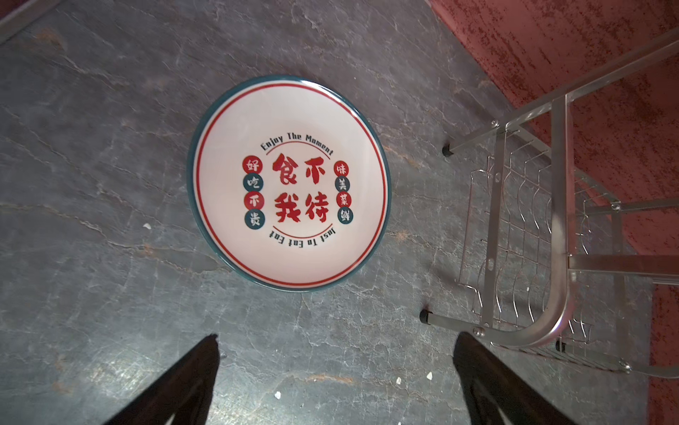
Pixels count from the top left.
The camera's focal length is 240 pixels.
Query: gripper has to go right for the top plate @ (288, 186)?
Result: no
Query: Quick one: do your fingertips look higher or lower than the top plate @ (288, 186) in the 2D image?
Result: lower
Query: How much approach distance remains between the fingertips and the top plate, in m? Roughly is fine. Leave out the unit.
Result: 0.17
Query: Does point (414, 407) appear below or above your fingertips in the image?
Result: below
